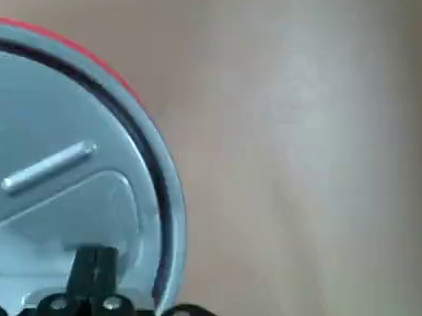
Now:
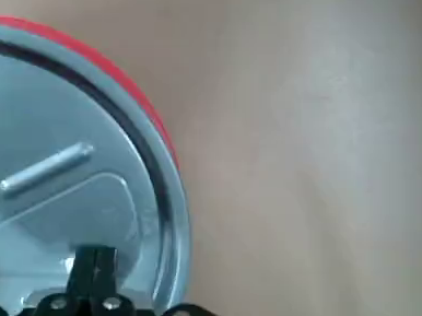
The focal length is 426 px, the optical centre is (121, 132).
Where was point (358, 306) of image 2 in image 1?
[323, 300]
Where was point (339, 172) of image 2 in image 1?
[309, 175]
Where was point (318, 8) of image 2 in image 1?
[293, 19]
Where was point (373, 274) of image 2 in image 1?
[337, 271]
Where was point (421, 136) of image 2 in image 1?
[382, 141]
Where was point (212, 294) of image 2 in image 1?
[190, 293]
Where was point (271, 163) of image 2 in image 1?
[247, 167]
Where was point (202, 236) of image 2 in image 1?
hidden
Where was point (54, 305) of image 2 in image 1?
on the gripper
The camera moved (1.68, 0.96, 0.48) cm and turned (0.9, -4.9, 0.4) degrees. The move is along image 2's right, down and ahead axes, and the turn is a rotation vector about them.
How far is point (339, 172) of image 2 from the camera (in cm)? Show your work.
Same point in image 1: (309, 175)
Lens distortion: small
With the camera's turn undone = (309, 175) rotated by (-0.9, 4.9, -0.4) degrees = (355, 182)
Shift in x = 355 - 339 = 16 px
Pixels from centre = 355 - 121 = 234 px
Depth = (focal length * move right - pixels from centre * move ahead) / shift = (426 * 1.68 - 234 * 0.48) / 16 = (715.68 - 112.32) / 16 = 603.36 / 16 = 37.7 cm
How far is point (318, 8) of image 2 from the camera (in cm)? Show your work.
Same point in image 1: (293, 19)
Lens distortion: small
With the camera's turn undone = (293, 19) rotated by (-0.9, 4.9, -0.4) degrees = (335, 20)
Shift in x = 335 - 318 = 17 px
Pixels from centre = 335 - 121 = 214 px
Depth = (focal length * move right - pixels from centre * move ahead) / shift = (426 * 1.68 - 214 * 0.48) / 17 = (715.68 - 102.72) / 17 = 612.96 / 17 = 36.1 cm
